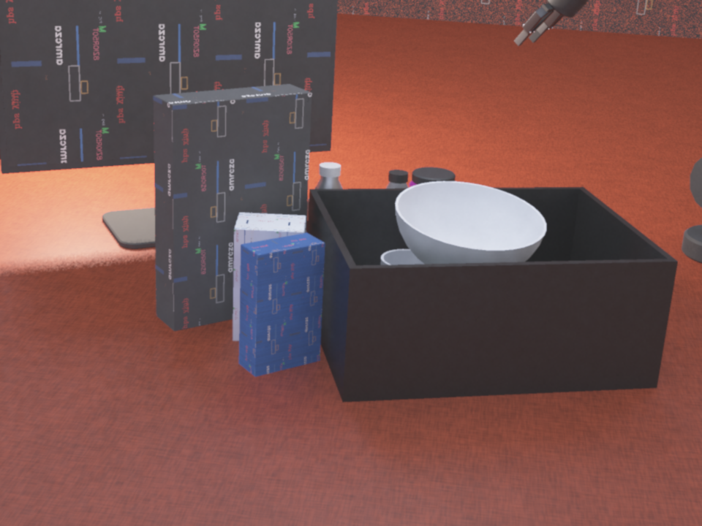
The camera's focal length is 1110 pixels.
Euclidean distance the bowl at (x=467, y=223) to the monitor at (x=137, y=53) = 2.0 feet
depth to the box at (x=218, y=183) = 4.7 feet
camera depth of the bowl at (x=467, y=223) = 5.0 feet
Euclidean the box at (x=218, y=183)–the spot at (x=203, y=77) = 1.3 feet
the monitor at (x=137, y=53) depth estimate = 5.7 feet
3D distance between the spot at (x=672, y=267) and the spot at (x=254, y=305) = 1.6 feet
